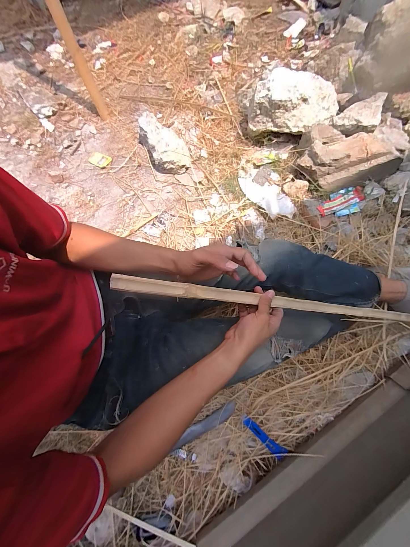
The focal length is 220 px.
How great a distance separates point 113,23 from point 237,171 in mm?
1244

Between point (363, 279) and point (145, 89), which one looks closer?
point (363, 279)

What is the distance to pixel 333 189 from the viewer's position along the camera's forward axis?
2.930 feet

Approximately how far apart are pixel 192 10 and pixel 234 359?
198.8cm

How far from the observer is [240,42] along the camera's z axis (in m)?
1.23

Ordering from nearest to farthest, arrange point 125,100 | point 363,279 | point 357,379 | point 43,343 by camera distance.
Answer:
point 43,343 → point 363,279 → point 357,379 → point 125,100

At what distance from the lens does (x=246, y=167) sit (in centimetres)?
101.6

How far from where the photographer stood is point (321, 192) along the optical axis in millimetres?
899

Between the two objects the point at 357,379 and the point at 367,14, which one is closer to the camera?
the point at 357,379

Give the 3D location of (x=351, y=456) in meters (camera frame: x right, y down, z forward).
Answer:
(0.346, 0.434, 0.529)

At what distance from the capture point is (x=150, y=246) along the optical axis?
404 mm

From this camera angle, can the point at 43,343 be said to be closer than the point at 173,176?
Yes

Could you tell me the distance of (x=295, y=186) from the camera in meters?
0.92

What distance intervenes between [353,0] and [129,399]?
81.55 inches

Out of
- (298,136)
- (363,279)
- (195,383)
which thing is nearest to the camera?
(195,383)

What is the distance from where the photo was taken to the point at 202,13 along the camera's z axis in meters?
1.32

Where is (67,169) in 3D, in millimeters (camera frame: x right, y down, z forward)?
(-639, -484, 1039)

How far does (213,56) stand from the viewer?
4.063 feet

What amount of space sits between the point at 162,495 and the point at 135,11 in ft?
7.41

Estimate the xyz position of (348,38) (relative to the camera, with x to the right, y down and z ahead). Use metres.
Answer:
(0.711, -1.166, 1.107)

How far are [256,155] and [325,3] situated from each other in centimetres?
111.6

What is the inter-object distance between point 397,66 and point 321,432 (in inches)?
53.39

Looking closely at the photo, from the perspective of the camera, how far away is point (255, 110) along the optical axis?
3.008 feet
